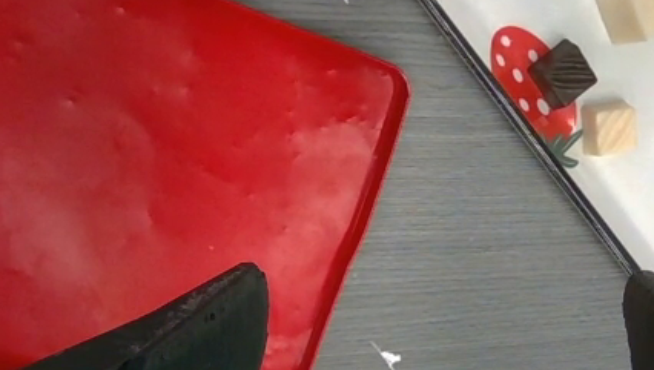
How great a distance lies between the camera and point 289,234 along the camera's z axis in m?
0.34

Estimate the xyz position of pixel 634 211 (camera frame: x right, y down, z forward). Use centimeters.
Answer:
(17.4, 1.5, 35.1)

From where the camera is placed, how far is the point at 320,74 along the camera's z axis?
0.33 meters

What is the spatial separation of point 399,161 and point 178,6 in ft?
0.41

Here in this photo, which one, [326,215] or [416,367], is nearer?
[326,215]

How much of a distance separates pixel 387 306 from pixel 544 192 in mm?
105

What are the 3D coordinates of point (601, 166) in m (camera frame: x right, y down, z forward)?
(0.149, -0.010, 0.343)

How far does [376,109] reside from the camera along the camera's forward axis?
0.33 metres

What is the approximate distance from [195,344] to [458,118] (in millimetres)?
247

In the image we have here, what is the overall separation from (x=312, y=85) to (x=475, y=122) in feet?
0.28

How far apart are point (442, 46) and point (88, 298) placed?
0.21 meters

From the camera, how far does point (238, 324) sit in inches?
5.30

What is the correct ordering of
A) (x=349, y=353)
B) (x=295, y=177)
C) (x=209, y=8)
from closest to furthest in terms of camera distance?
1. (x=209, y=8)
2. (x=295, y=177)
3. (x=349, y=353)

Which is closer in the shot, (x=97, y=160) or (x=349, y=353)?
(x=97, y=160)

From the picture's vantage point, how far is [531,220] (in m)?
0.35

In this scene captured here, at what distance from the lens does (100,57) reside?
318 mm

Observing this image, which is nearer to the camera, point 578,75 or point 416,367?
point 578,75

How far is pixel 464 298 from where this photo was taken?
1.178 feet

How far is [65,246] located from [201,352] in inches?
9.47

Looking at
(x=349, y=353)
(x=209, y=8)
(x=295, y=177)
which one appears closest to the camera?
(x=209, y=8)

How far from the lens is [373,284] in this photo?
353mm

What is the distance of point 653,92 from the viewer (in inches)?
13.28

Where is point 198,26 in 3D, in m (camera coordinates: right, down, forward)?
(-0.056, -0.071, 0.317)
